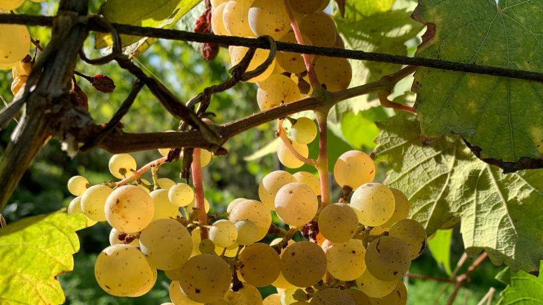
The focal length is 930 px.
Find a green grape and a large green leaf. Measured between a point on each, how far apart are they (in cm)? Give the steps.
Green grape: at (124, 271), depth ≈ 22.5 cm
Large green leaf: at (473, 195), depth ≈ 29.7 cm
Difference across the image ≈ 9.9 cm
Depth difference = 29.7 − 22.5 = 7.2 cm
Total distance = √(difference across the image² + depth difference²) = √(9.9² + 7.2²) = 12.2 cm
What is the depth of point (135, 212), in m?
0.231
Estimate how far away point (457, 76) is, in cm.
24.4
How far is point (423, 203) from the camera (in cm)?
30.2
